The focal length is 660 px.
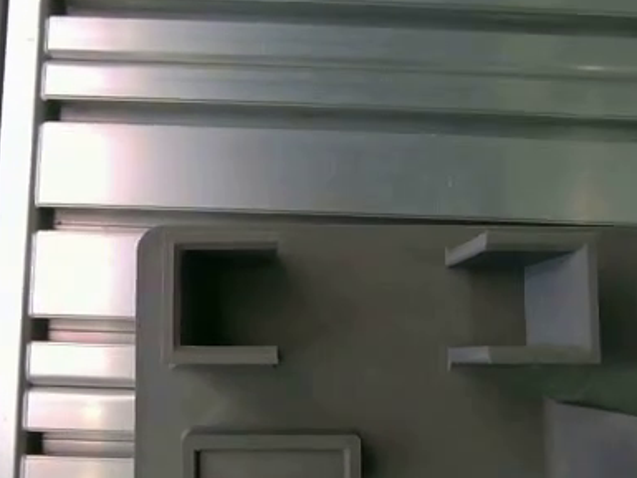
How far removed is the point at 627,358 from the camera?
9.23 inches

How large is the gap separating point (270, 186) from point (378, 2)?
7.9 cm

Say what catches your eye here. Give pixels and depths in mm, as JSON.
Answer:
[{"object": "grey fixture plate", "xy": [426, 442], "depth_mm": 222}]

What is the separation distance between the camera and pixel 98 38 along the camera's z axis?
9.49 inches

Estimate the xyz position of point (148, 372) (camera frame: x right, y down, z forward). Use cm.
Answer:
(-5.8, 4.6, 21.6)

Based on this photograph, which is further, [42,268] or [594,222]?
[594,222]

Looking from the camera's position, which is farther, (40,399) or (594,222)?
(594,222)

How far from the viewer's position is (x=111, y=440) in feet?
0.719

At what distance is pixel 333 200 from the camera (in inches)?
9.38

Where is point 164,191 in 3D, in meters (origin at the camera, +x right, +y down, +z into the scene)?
(-0.055, -0.017, 0.233)

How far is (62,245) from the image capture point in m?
0.227

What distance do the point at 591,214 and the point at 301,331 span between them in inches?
4.48

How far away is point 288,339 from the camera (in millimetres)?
223

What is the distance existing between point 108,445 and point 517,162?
17.8cm

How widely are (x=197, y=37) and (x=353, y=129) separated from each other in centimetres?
6.6

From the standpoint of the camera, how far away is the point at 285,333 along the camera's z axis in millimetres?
223

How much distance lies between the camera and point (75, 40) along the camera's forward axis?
0.240 metres

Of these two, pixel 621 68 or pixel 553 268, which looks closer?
pixel 553 268
